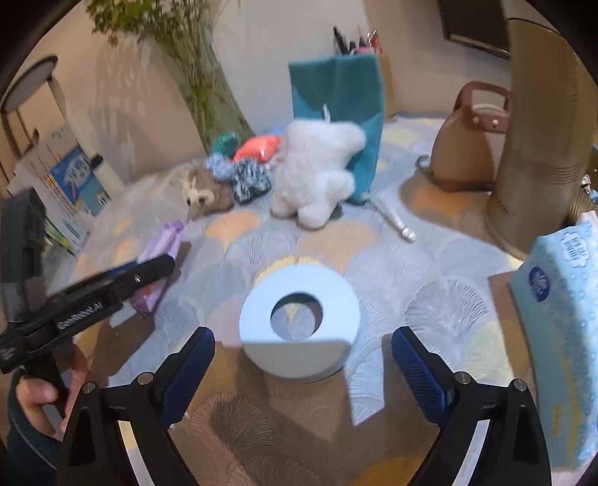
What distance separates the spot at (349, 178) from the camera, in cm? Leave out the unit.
15.6
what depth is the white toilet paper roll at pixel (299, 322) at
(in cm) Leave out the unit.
13.8
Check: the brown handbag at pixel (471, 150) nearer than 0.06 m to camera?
no
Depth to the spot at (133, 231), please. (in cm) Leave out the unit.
27.7
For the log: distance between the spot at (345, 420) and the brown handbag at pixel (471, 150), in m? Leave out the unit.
0.216
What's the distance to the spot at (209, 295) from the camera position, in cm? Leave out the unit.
16.8
